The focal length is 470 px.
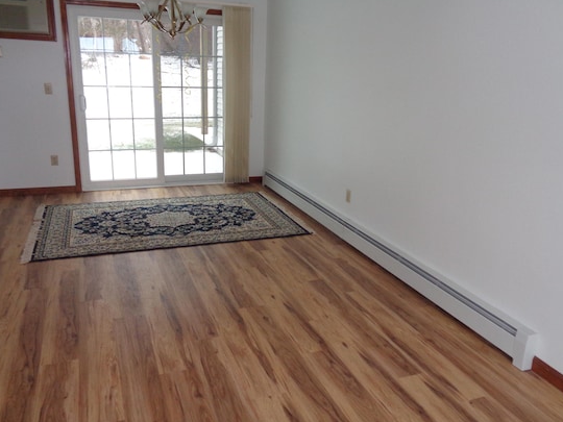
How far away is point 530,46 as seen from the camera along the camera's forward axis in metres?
2.27

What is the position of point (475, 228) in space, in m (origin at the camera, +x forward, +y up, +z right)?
(2.74, -0.10, 1.13)

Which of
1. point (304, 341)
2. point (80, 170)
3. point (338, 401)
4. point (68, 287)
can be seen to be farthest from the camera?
point (80, 170)

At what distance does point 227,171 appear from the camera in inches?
239

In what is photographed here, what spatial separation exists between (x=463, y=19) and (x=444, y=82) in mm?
372

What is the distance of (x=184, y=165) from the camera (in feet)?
19.6

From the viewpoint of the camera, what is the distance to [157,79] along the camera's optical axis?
18.1 feet

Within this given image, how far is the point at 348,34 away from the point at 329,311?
2343mm

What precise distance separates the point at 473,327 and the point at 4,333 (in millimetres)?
2610

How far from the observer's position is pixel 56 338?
8.47 feet

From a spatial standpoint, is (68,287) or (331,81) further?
(331,81)

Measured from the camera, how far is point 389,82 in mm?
3453

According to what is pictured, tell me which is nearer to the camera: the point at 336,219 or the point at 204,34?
the point at 336,219

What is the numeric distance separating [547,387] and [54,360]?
95.2 inches

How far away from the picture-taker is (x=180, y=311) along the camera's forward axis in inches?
115

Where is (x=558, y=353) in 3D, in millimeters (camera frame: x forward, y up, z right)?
(2264, -688, 1333)

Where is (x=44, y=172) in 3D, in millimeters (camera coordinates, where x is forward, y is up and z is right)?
(5361, 432, -2648)

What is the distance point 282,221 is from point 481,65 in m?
2.51

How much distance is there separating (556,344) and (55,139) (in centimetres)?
508

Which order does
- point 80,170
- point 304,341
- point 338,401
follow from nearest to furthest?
point 338,401, point 304,341, point 80,170

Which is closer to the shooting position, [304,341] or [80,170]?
[304,341]

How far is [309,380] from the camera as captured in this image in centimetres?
228

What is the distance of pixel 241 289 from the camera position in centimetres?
323
